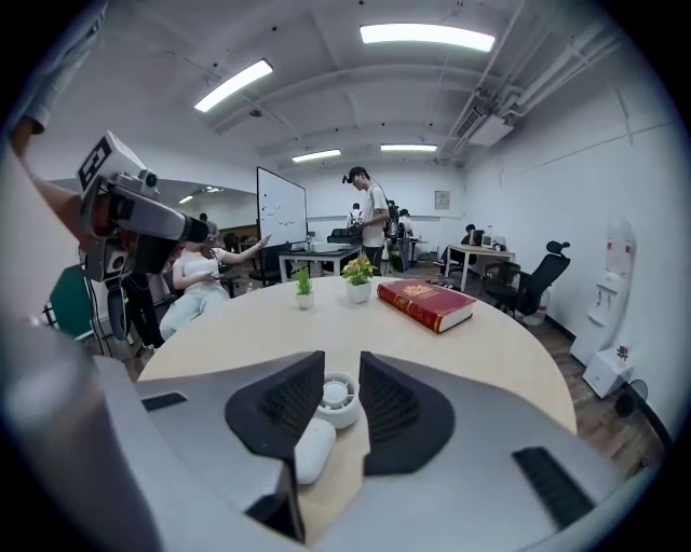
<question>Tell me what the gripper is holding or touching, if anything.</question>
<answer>A white object with a round, ringed head and a rounded handle-like part is between the gripper's fingers, and it appears to be held by them.</answer>
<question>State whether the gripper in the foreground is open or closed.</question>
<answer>The gripper is partly open, with a narrow gap between its fingertips.</answer>
<question>What's nearer the camera in this picture, the spot at pixel (486, 223) or the spot at pixel (338, 399)?</question>
<answer>The spot at pixel (338, 399).</answer>
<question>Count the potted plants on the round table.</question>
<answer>There are two potted plants on the round table.</answer>
